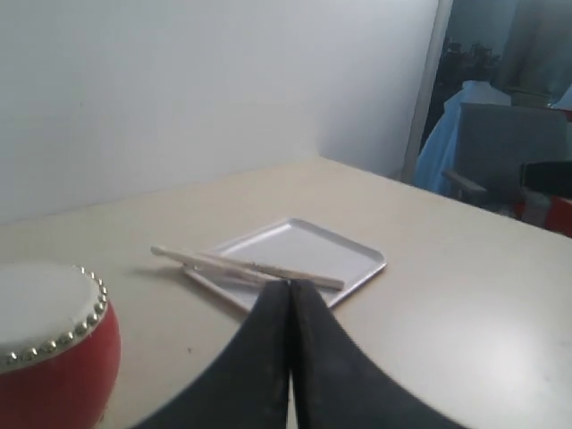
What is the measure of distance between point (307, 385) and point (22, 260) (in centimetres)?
60.2

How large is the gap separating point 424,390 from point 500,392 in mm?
75

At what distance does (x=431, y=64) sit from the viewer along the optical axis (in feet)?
4.76

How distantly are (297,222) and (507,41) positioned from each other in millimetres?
2705

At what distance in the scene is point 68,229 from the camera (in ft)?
2.17

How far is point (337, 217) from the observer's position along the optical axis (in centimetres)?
80.3

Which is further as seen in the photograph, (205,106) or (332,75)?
(332,75)

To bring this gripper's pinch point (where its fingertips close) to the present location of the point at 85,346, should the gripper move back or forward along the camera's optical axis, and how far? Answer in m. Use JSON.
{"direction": "forward", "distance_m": 0.186}

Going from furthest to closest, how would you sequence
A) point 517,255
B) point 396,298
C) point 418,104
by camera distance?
point 418,104 → point 517,255 → point 396,298

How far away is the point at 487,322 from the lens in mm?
537

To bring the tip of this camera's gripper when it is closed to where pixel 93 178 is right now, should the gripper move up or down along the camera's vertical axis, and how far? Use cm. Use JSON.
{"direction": "up", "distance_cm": 5.7}

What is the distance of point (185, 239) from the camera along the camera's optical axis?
0.66 m

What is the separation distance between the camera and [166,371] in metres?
0.41

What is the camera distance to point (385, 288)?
589 millimetres

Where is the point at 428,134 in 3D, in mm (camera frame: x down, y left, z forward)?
(-265, -643, 1969)

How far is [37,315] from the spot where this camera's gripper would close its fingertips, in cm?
25.6

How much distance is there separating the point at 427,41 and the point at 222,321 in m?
1.26

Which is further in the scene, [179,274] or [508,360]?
[179,274]

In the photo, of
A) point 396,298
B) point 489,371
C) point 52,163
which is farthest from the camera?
point 52,163

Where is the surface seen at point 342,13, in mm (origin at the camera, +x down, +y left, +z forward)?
(-434, -141, 1066)

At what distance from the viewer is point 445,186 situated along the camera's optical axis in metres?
1.72

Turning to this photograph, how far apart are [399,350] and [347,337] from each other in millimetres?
427

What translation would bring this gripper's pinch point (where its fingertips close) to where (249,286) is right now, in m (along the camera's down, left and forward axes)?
(0.085, 0.045, 0.433)

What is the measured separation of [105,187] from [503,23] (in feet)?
9.41

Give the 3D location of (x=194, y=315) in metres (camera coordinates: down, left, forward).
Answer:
(0.137, 0.101, 0.494)

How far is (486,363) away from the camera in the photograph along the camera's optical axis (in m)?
0.47

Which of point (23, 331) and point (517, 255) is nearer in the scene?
point (23, 331)
